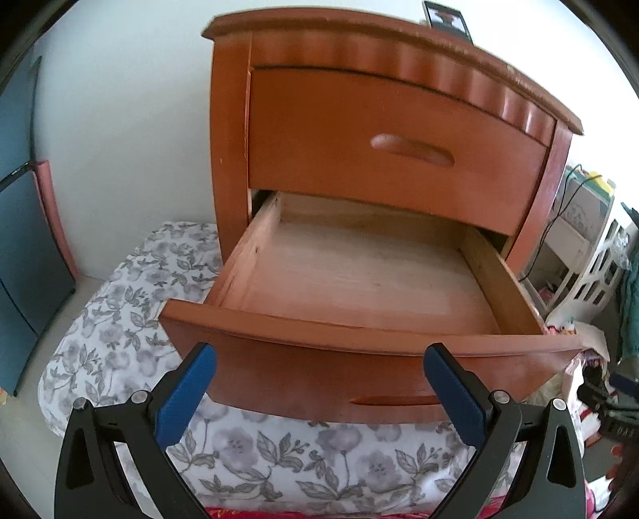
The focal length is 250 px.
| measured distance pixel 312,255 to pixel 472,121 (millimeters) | 280 |
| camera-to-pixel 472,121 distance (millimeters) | 195 |
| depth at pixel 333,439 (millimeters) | 303 |
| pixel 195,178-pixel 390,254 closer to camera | pixel 390,254 |
